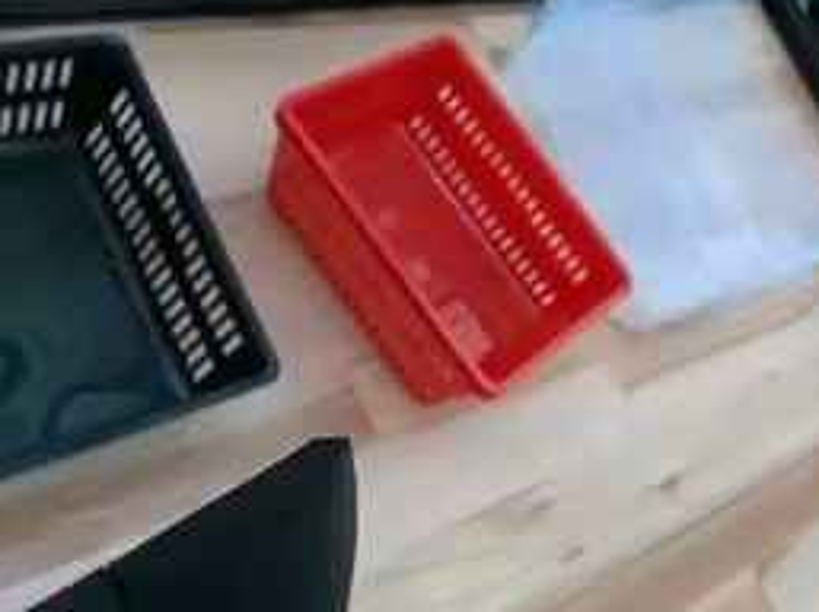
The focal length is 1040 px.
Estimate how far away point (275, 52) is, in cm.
52.3
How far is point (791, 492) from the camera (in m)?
0.600
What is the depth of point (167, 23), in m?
0.494
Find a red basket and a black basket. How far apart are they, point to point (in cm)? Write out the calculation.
Red basket: at (425, 202), depth: about 52.7 cm
Black basket: at (78, 313), depth: about 40.9 cm
Offset in the image plane: about 13.9 cm
Depth offset = 52.7 - 40.9 = 11.8 cm
Total distance = sqrt(offset in the image plane^2 + depth offset^2) = sqrt(13.9^2 + 11.8^2) = 18.2 cm
